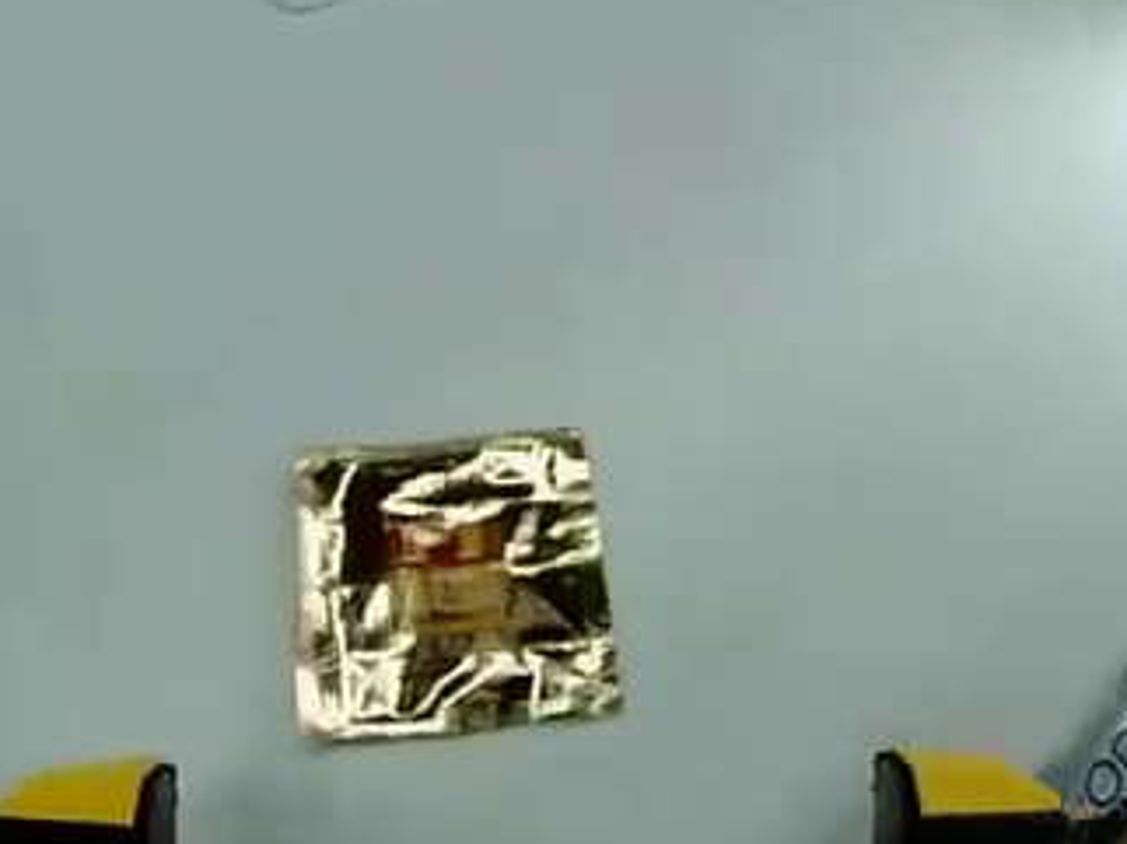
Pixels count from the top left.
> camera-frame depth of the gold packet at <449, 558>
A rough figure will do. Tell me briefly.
Roughly 15 cm.
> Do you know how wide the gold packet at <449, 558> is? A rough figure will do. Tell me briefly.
6 cm
